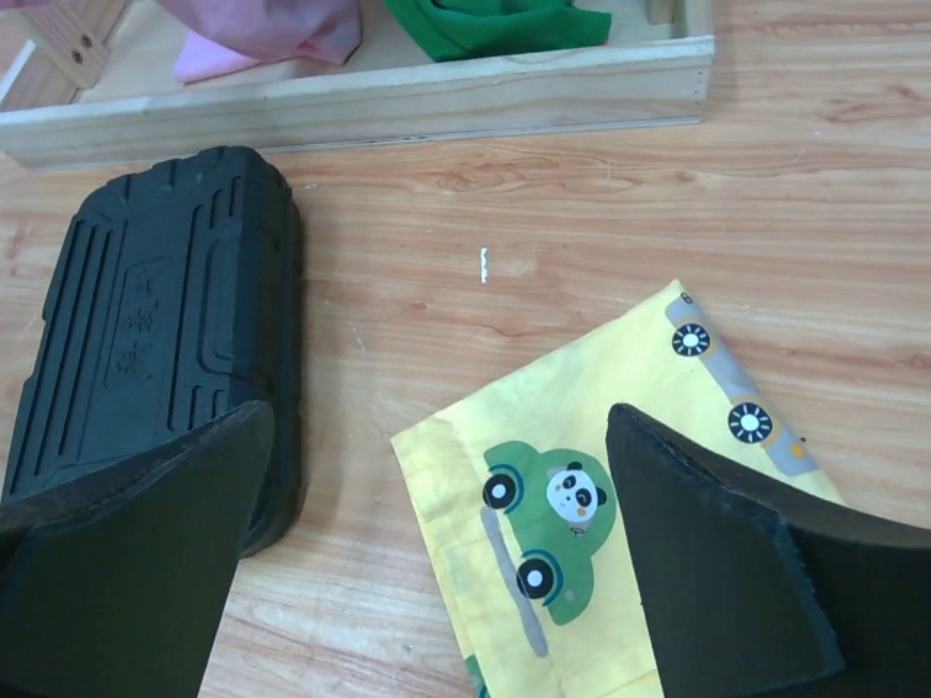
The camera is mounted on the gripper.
How big is the sideways gap from the hand to the case at (160,320), and which way? Give it in centimetres. Roughly is fine. Return JSON. Use signs: + is right.
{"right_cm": -15}
How much farther forward along the approach axis is the case at (160,320) than the fingertips? Give it in centimetres. Roughly is fine. Return JSON.
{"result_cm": 12}
